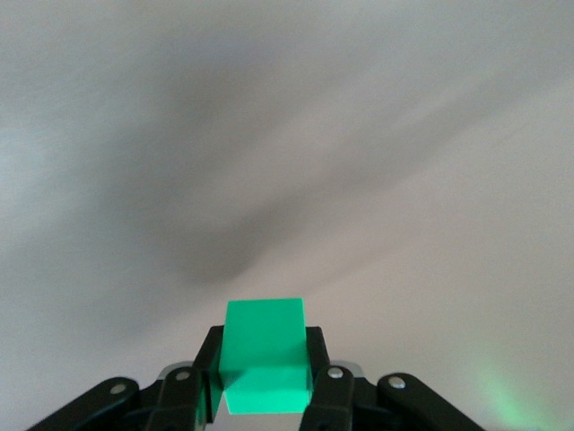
In reality, the small bright green solid cube is 3.4 centimetres wide.
Along the camera's viewing axis, the small bright green solid cube is 13.6 centimetres out.
